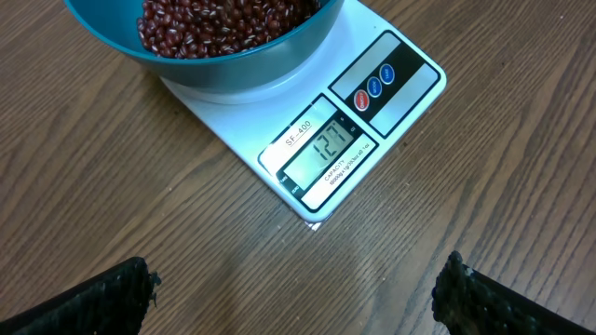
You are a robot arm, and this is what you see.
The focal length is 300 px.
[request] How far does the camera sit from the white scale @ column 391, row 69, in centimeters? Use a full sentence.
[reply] The z-distance from the camera to the white scale @ column 391, row 69 is 22.4 cm.
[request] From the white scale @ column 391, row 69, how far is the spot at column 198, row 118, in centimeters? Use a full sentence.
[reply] distance from the white scale @ column 391, row 69 to the spot at column 198, row 118 is roughly 14.7 cm
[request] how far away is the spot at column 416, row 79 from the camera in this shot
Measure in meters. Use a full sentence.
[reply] Seen from the camera, the spot at column 416, row 79 lies at a depth of 0.223 m.
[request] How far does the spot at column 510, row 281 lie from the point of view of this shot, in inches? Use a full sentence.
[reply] The range from the camera to the spot at column 510, row 281 is 7.9 in.
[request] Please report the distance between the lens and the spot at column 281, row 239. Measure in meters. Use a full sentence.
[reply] The spot at column 281, row 239 is at a depth of 0.215 m.
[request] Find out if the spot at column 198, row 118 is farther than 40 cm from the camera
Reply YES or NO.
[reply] NO
